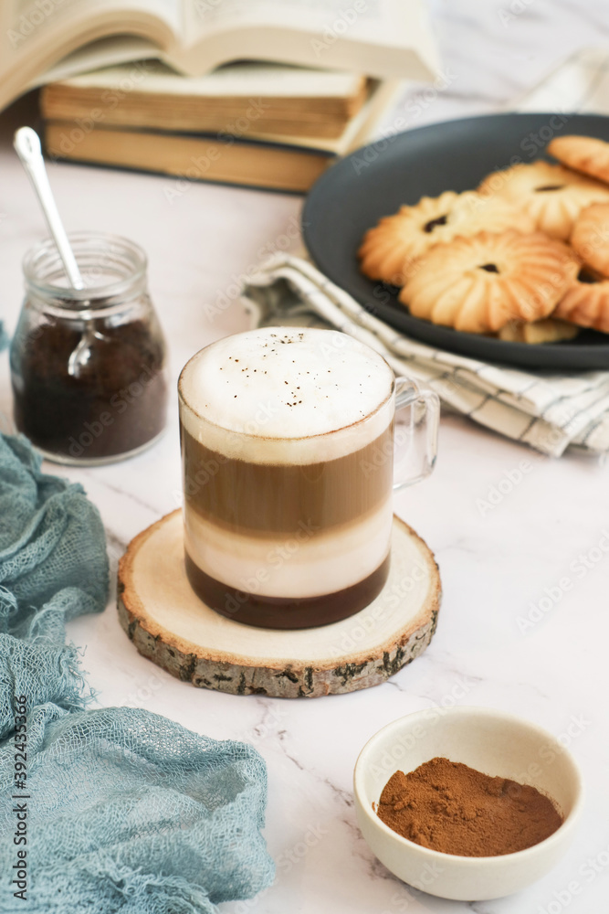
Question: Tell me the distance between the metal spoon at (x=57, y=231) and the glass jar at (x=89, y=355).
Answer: 2.2 in

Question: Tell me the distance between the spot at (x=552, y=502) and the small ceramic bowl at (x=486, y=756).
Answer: 6.9 in

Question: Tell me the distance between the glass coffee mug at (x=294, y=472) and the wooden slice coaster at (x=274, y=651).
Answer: 2.9 in

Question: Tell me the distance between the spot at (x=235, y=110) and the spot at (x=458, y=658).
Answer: 17.5 in

